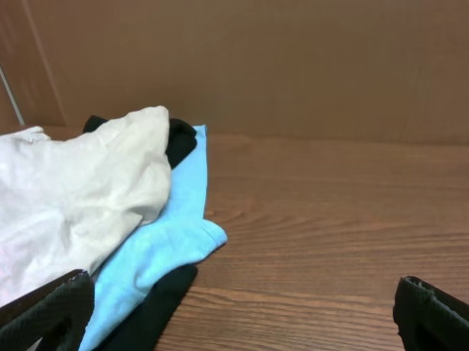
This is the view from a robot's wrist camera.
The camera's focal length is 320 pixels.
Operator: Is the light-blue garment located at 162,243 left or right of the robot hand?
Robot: left
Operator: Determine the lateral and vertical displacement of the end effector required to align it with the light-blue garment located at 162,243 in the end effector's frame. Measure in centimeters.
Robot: 8.4 centimeters to the left; 12.8 centimeters down
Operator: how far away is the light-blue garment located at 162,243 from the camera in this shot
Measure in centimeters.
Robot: 31.8 centimeters
